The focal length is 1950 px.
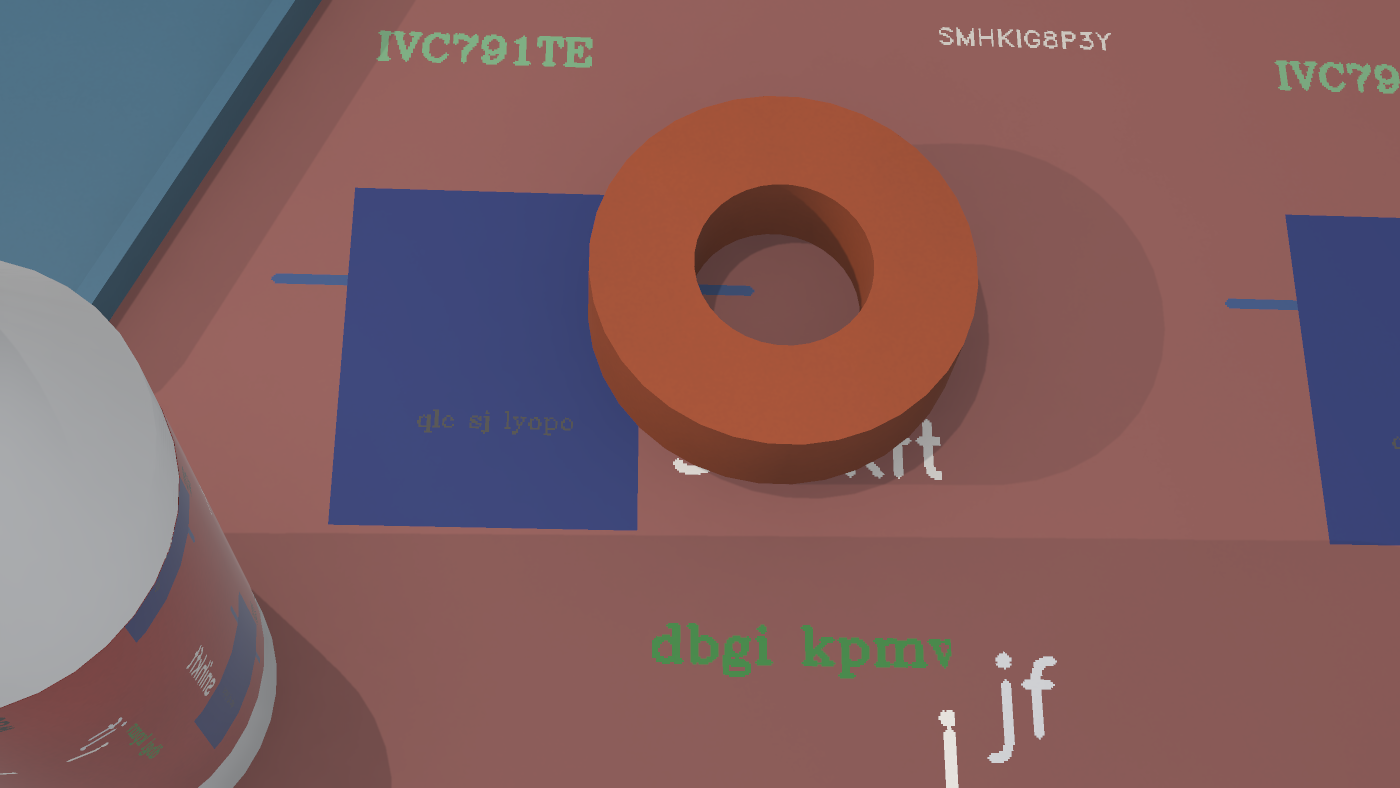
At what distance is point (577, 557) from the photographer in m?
0.341

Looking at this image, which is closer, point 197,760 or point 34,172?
point 197,760

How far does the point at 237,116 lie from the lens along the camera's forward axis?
0.369m

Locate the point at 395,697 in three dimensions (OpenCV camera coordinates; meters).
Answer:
(-0.051, 0.051, 0.329)

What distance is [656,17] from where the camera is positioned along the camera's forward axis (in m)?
0.386

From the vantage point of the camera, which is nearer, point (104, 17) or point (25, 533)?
point (25, 533)

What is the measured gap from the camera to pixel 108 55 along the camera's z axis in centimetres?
37.2

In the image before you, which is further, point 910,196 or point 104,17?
point 104,17

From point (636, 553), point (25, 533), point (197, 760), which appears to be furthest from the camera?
point (636, 553)

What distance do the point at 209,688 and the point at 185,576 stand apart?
34 millimetres

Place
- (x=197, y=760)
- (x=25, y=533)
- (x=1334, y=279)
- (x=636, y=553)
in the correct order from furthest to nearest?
(x=1334, y=279), (x=636, y=553), (x=197, y=760), (x=25, y=533)

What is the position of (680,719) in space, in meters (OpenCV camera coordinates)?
(-0.003, 0.055, 0.330)

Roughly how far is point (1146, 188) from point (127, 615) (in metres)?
0.219

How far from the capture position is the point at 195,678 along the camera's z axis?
27.5cm

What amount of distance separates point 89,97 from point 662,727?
16.1cm

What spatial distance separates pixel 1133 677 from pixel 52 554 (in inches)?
7.55

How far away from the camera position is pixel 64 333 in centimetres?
22.6

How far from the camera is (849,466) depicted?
1.139 ft

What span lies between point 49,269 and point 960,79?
177 mm

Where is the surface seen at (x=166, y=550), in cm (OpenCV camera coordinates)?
(-6.7, 2.0, 24.4)

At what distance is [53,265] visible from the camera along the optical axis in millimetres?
354

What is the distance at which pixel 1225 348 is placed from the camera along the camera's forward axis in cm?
36.4
